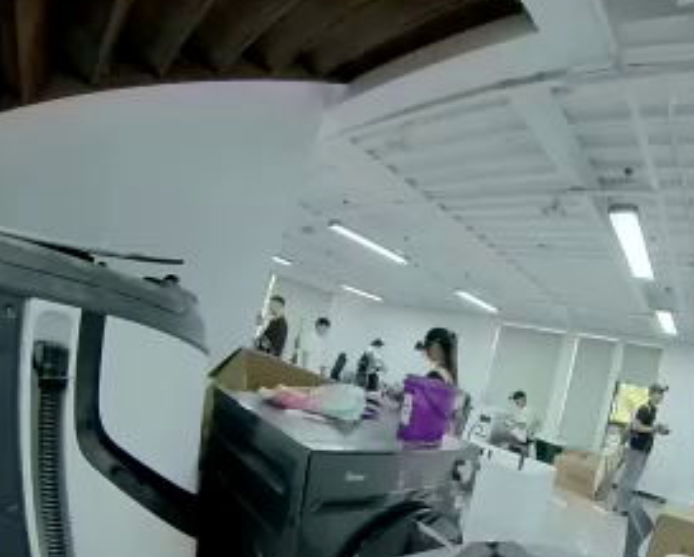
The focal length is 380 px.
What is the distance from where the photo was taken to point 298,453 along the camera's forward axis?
0.687 metres

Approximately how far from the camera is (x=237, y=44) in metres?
1.631

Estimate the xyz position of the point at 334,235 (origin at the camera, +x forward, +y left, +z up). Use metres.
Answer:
(4.905, 0.159, 0.525)

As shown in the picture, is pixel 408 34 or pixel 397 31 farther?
pixel 408 34

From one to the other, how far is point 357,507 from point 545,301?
4342 mm

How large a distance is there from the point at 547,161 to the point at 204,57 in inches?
82.06

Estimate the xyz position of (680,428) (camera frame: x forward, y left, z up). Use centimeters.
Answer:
(305.7, -372.8, -163.7)

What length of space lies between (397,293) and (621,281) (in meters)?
2.931

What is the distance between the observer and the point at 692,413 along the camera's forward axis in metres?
3.010

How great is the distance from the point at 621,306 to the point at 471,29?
3.593 m

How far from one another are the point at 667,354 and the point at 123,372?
195.81 inches

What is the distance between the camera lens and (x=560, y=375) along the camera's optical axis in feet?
12.817

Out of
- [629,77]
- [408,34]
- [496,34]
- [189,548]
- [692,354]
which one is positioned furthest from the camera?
[692,354]

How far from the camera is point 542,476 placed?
271.9cm

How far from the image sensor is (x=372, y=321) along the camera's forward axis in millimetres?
5183

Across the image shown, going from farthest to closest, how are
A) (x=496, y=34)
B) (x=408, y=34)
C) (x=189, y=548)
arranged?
(x=408, y=34)
(x=496, y=34)
(x=189, y=548)

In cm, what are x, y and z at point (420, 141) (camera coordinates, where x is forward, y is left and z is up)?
(282.0, -49.5, 101.9)

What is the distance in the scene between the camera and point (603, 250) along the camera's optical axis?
124.30 inches

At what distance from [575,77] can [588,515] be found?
158.68 inches

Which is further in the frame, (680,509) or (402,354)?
(402,354)

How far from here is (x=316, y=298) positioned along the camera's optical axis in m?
5.388

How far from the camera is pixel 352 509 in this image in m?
0.704

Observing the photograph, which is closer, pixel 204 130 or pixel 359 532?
pixel 359 532
